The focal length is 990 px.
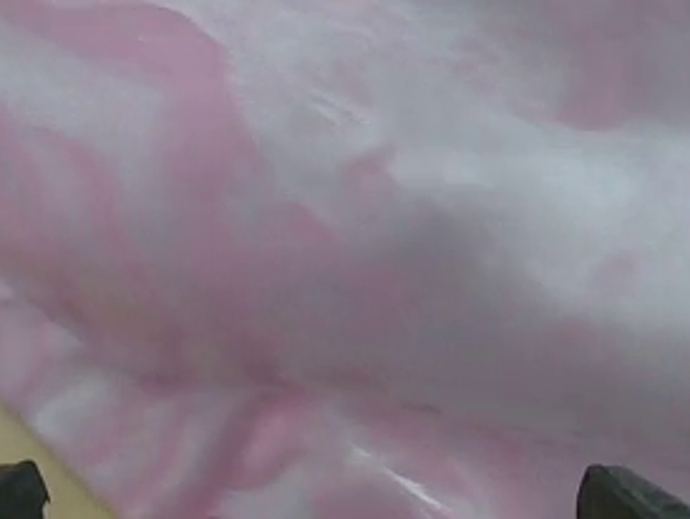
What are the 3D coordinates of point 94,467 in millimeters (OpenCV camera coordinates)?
(-64, 53, 248)

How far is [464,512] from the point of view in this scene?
0.252 m

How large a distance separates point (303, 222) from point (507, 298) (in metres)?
0.050

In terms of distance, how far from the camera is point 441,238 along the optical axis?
228mm

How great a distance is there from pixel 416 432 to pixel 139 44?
0.116 m

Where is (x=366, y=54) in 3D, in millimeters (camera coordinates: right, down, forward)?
(5, -48, 239)

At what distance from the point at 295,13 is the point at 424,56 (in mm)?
32

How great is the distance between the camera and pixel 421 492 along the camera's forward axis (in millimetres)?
253

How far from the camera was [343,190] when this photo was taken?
0.230 meters

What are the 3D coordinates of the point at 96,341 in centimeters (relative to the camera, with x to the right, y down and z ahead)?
(-6.2, 2.1, 24.6)

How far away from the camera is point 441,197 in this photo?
0.229m

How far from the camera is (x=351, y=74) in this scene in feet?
0.779

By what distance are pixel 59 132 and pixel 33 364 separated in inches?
2.26

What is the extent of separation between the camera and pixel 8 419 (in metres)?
0.246

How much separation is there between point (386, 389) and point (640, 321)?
63 millimetres

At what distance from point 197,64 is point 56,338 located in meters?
0.076

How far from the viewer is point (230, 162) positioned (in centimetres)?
23.6

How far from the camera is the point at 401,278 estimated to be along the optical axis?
230 mm
